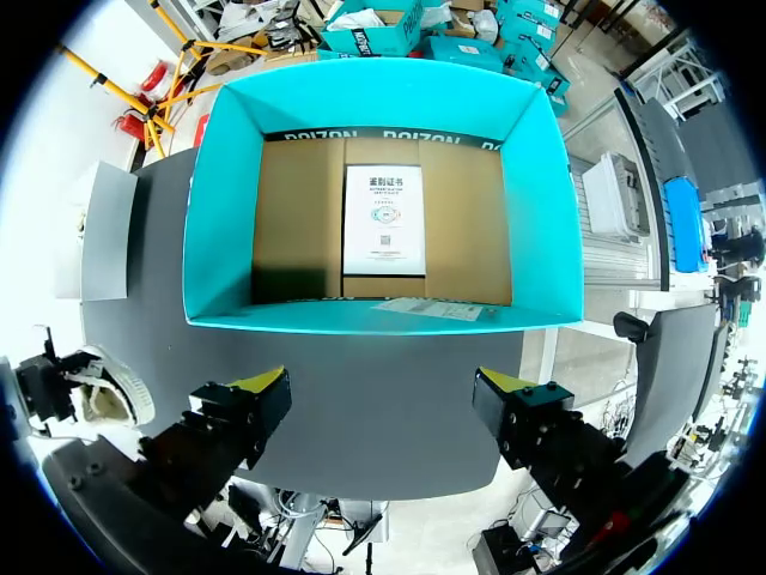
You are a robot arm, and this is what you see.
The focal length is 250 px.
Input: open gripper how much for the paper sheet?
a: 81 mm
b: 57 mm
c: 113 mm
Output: c: 113 mm
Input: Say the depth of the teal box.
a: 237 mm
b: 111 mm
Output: a: 237 mm
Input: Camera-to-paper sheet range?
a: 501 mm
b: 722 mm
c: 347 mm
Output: c: 347 mm
